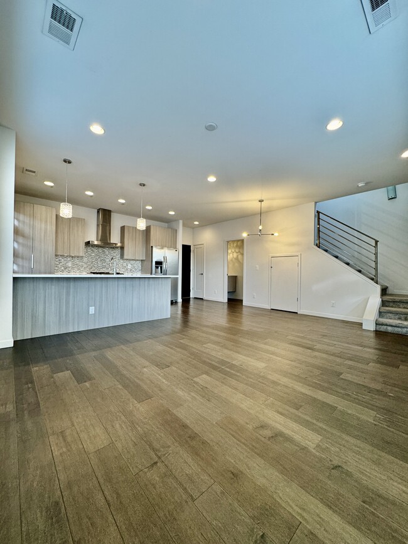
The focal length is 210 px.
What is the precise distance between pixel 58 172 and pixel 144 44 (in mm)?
3410

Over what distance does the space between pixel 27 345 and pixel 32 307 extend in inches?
25.0

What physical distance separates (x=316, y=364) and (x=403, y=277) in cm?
495

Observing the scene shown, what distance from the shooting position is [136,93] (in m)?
2.27

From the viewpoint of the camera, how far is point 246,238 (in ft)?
23.8

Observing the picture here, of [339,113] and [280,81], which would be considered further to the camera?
[339,113]

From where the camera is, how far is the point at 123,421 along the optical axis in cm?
158

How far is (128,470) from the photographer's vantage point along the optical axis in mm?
1190

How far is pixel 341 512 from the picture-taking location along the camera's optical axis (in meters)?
0.99

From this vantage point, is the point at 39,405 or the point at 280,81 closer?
the point at 39,405

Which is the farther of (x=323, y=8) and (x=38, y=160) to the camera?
(x=38, y=160)

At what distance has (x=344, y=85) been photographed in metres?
2.11

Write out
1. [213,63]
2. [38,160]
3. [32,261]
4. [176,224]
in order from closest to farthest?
[213,63]
[38,160]
[32,261]
[176,224]

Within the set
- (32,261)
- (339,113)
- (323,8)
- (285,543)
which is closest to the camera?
(285,543)

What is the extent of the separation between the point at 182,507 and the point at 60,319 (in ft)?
11.8

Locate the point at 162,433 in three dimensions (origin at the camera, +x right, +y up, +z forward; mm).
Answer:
(-282, -1109, 1466)

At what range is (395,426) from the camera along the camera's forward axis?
1.57m

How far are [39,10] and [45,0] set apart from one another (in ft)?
0.34

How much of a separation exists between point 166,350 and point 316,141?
3605 mm

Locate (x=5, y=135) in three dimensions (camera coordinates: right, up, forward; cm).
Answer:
(-269, 186, 291)

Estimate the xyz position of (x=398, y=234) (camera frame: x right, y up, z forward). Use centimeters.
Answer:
(516, 100, 568)

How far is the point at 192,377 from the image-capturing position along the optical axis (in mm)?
2229

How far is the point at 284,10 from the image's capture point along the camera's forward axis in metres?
1.54
